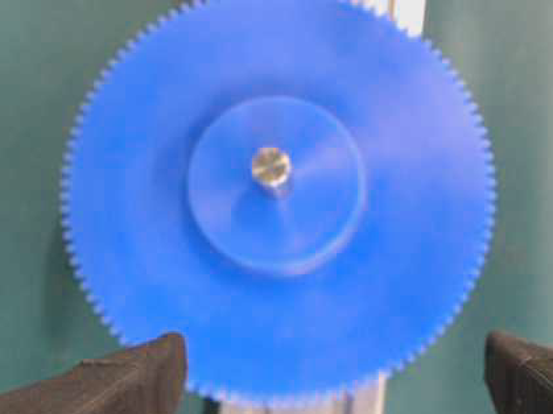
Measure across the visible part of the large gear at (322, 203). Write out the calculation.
Real size ~ 14.8 cm
Edge pixels: (64, 203), (494, 203)
Size in pixels = 494 - 64 = 430 px
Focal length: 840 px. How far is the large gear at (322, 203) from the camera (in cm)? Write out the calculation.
Depth = focal length * real size / size in pixels = 840 * 14.8 / 430 = 28.9 cm
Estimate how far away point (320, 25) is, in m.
0.295
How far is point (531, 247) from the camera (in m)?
0.343
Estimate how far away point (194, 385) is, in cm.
28.2
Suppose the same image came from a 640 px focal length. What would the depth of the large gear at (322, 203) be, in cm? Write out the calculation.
Depth = focal length * real size / size in pixels = 640 * 14.8 / 430 = 22.0 cm
